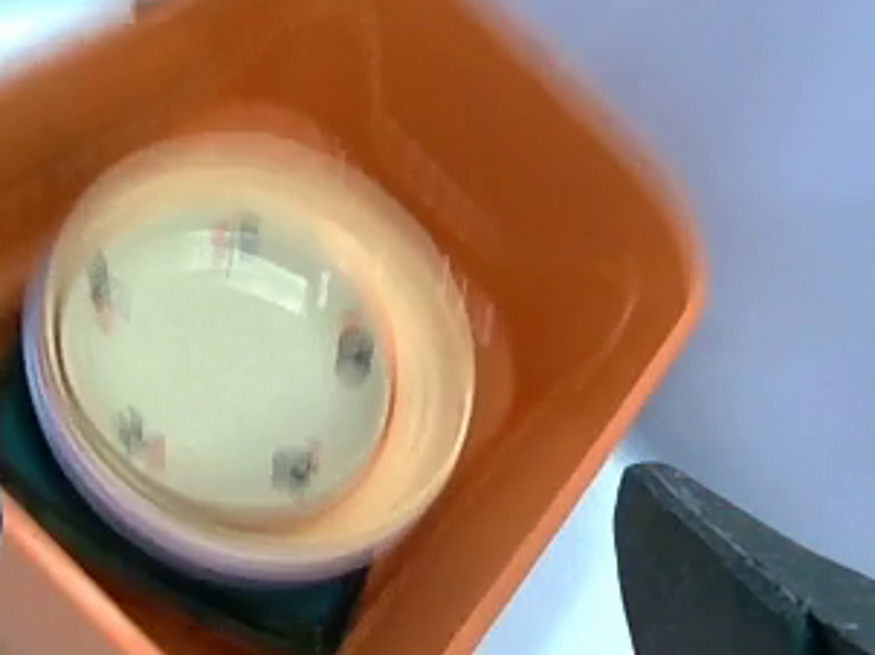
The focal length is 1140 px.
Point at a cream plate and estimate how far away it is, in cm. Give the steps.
Location: (224, 355)
Edges: (127, 230), (335, 498)
Size in the image = √((335 − 127)² + (498 − 230)²) = 339 px
Actual size ≈ 15.1 cm
Distance = focal length × actual size ÷ size in the image = 1140 × 15.1 ÷ 339 = 50.8 cm
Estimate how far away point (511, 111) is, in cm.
61.2
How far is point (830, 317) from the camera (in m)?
0.659
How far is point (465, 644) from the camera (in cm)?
39.7
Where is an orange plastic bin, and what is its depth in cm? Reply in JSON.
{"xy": [340, 27], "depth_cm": 62.9}
